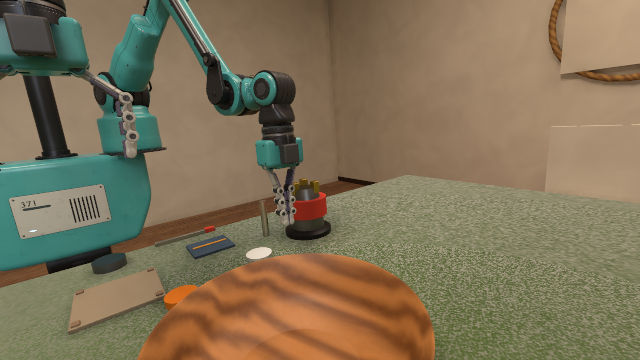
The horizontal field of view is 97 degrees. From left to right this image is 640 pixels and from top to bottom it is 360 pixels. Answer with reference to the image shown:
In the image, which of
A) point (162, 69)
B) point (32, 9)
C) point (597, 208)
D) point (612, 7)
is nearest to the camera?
point (32, 9)

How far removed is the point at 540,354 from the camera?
35.0 centimetres

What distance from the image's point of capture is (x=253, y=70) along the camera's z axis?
3.854m

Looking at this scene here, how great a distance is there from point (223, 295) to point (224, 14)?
13.075ft

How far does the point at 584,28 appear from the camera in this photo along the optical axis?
2.222m

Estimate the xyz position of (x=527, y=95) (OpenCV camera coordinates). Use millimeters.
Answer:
(1917, -781, 2631)

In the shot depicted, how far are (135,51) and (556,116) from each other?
3105 mm

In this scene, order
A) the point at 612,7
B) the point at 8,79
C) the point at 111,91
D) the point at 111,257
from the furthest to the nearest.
the point at 8,79 → the point at 612,7 → the point at 111,257 → the point at 111,91

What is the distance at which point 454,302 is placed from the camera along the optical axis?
45.6 cm

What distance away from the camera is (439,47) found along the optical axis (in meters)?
3.193

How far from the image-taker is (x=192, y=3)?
3.315 metres

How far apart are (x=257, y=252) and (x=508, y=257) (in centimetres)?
54.0

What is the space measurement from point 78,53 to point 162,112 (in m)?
3.378

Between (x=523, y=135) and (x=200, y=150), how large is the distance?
353.7cm

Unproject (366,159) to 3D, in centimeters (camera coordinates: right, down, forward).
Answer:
(71.8, -31.7, 439.8)

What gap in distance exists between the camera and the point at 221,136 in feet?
12.135

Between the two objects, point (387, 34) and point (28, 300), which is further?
point (387, 34)

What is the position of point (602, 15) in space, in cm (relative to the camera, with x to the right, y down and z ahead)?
(211.7, -123.3, 213.4)

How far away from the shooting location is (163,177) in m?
3.347

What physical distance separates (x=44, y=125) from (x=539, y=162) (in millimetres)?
3359

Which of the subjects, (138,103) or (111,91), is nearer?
(111,91)

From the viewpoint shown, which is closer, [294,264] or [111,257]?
[294,264]

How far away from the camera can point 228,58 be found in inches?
143.14
